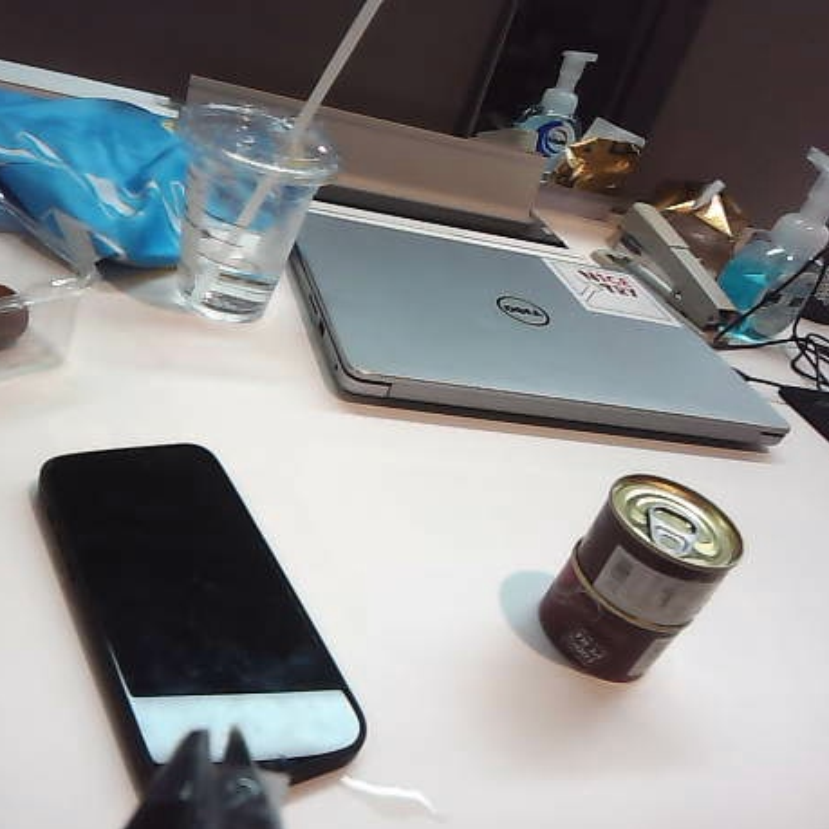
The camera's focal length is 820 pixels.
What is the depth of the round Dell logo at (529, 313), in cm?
57.4
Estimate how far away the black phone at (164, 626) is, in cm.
32.0
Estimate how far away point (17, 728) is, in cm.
26.6
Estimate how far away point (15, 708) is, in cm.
27.0
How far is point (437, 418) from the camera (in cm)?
48.6
